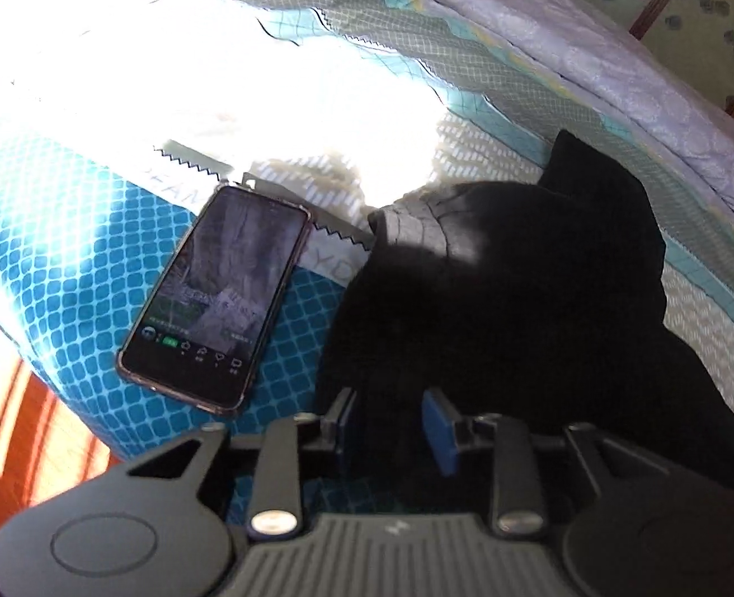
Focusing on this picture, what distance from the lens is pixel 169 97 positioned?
1.104ft

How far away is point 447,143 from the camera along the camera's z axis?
0.424 metres

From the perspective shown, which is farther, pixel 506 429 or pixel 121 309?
pixel 121 309

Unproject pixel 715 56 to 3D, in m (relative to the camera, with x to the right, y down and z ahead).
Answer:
(1.775, -1.280, 1.301)

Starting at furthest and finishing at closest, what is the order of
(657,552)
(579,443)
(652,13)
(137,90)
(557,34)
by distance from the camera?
1. (652,13)
2. (557,34)
3. (137,90)
4. (579,443)
5. (657,552)

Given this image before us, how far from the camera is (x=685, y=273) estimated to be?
1.593ft

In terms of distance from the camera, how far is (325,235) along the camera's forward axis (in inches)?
11.91

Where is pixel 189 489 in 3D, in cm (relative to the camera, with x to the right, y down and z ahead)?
(-3.4, 3.6, 6.8)

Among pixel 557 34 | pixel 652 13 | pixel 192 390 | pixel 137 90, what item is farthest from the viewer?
pixel 652 13

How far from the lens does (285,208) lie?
29.6 cm

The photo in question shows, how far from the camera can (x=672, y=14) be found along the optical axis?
1.299 metres

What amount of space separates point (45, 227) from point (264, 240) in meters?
0.168

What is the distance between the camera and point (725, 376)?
0.394 meters

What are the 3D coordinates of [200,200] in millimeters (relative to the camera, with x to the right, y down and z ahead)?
(-122, -70, 280)

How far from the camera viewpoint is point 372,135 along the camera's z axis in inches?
15.37

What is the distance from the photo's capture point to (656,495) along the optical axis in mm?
55

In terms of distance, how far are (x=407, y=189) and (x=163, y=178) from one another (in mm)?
208

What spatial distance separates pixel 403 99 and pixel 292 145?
17.9 centimetres

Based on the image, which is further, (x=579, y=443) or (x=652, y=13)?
(x=652, y=13)

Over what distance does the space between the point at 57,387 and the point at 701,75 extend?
8.548 ft

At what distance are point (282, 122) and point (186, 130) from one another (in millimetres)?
91

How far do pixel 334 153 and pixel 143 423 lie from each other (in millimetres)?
269

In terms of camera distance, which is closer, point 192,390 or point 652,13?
point 192,390
